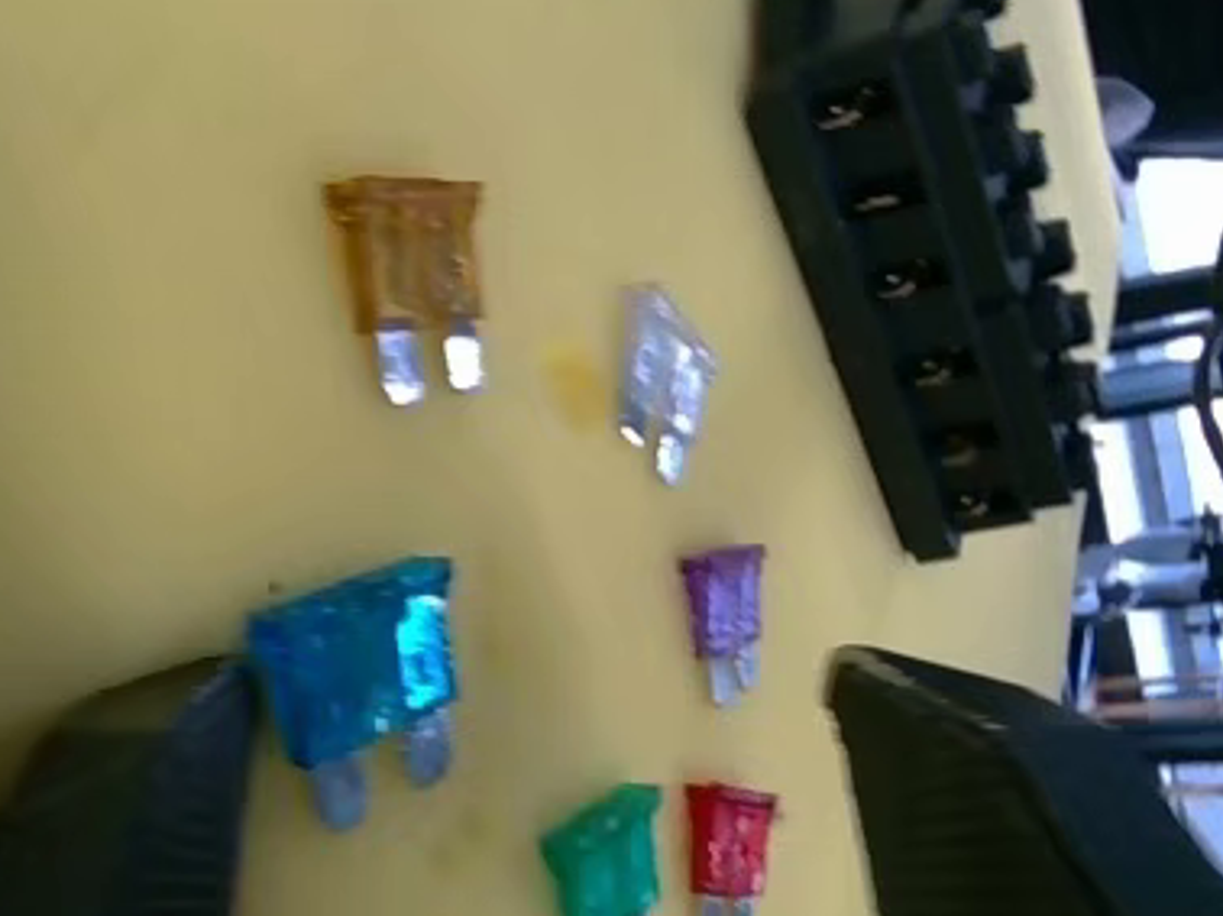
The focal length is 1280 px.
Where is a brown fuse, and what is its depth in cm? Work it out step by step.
Pixel: (409, 257)
Edges: (402, 175), (408, 401)
Size in pixels = sqrt((408 - 402)^2 + (401 - 175)^2) = 226 px
Real size ≈ 1.9 cm
Distance = focal length * real size / size in pixels = 1280 * 1.9 / 226 = 10.8 cm
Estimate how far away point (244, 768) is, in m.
0.088
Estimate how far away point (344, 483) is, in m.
0.104
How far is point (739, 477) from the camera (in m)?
0.171
